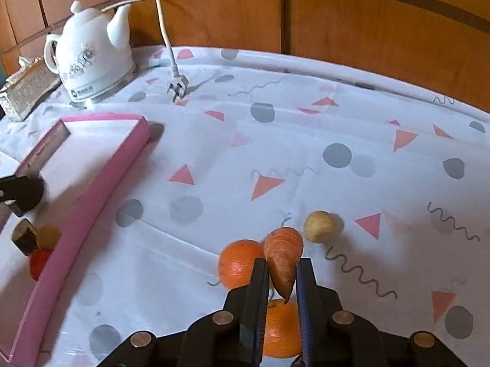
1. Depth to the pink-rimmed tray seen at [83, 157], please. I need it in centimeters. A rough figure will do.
Maybe 27 cm.
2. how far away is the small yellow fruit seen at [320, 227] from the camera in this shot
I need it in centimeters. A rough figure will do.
About 21 cm from the camera.
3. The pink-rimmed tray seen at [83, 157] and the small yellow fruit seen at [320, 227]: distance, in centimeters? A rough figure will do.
31 cm or so.
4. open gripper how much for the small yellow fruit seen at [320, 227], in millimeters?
Roughly 26 mm.
